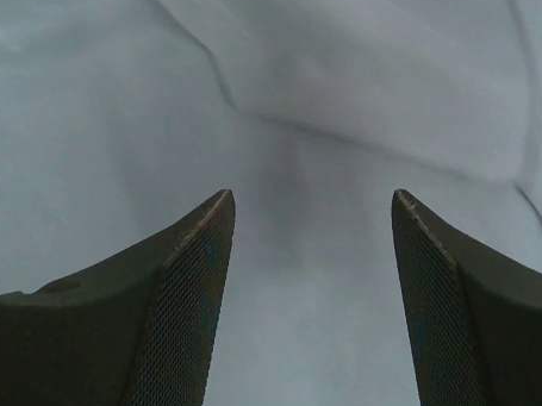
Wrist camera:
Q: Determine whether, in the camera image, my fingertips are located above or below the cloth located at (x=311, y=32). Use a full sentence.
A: In the camera image, the fingertips are below the cloth located at (x=311, y=32).
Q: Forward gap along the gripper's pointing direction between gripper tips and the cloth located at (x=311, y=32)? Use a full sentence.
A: Projected onto the approach axis, the distance from the fingertips to the cloth comes to 3.4 inches.
